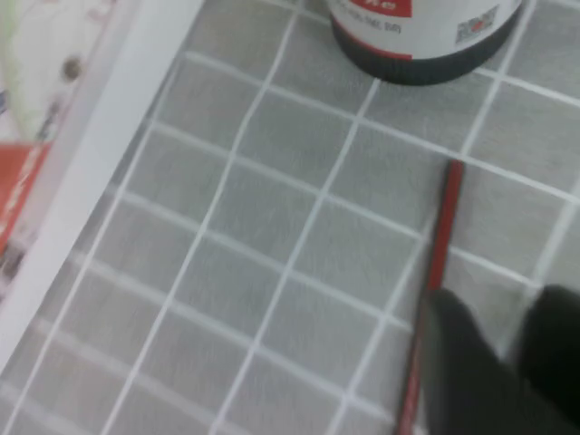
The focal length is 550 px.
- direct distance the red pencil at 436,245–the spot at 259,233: 8.1 centimetres.
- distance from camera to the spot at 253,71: 26.9 centimetres.
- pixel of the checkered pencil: No checkered pencil in this image.
